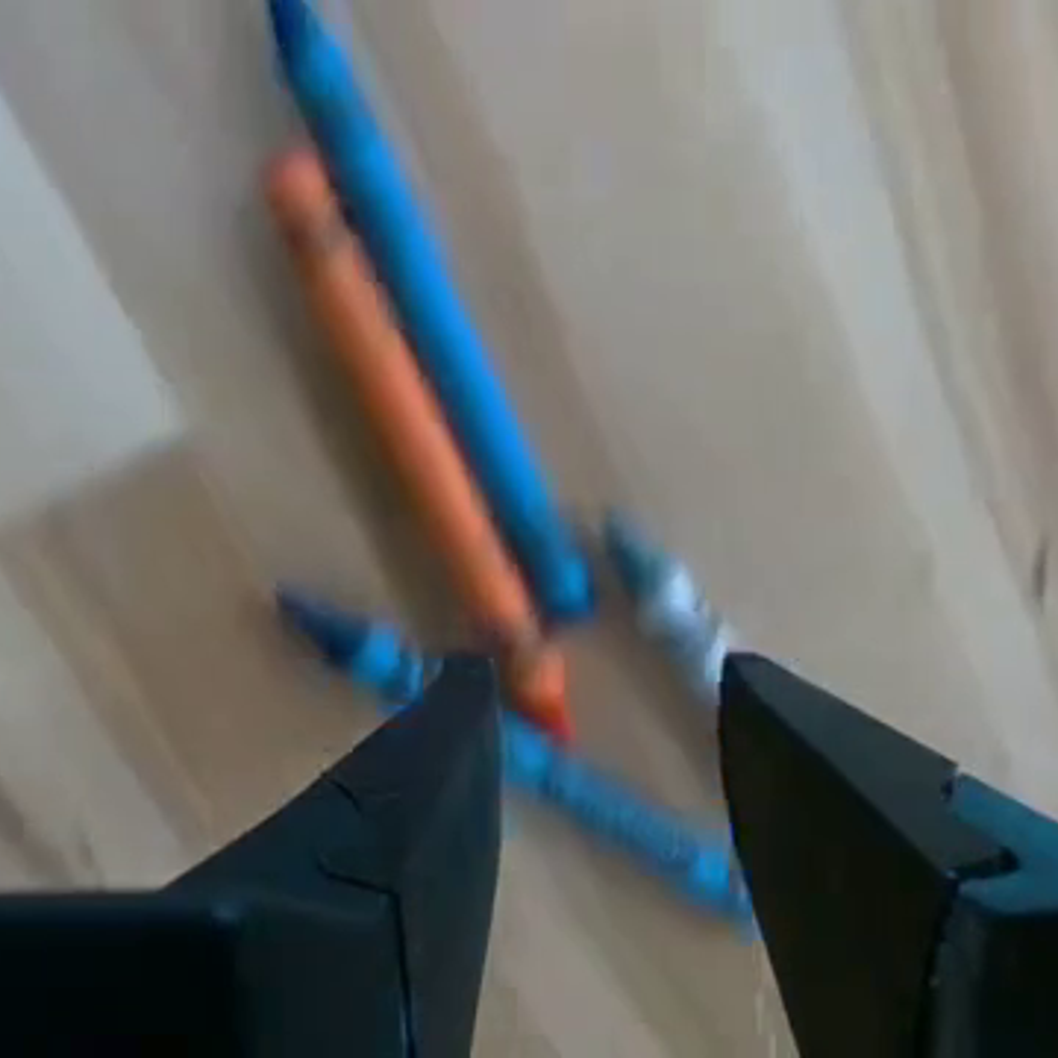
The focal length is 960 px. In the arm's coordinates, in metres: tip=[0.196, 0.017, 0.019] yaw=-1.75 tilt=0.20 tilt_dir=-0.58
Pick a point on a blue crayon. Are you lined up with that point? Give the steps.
Blue crayon: at (357, 151)
Spot straight below the gripper: (589, 615)
Gap right in the picture: about -0.032 m
Gap up in the picture: about 0.063 m
Picture right, in the arm's axes = (cos(yaw), sin(yaw)) = (cos(-1.75), sin(-1.75)) = (-0.178, -0.984)
Picture up, in the arm's axes = (-sin(yaw), cos(yaw)) = (0.984, -0.178)
Move = gap right * picture right + gap up * picture up = -0.032 * (-0.178, -0.984) + 0.063 * (0.984, -0.178) = (0.068, 0.020) m
Goal = tip + move = (0.196, 0.017) + (0.068, 0.020) = (0.264, 0.037) m
Distance to move = sqrt(0.068^2 + 0.020^2) = 0.071 m
Lined up (within 0.02 m)? 0.071 >= 0.02, so no
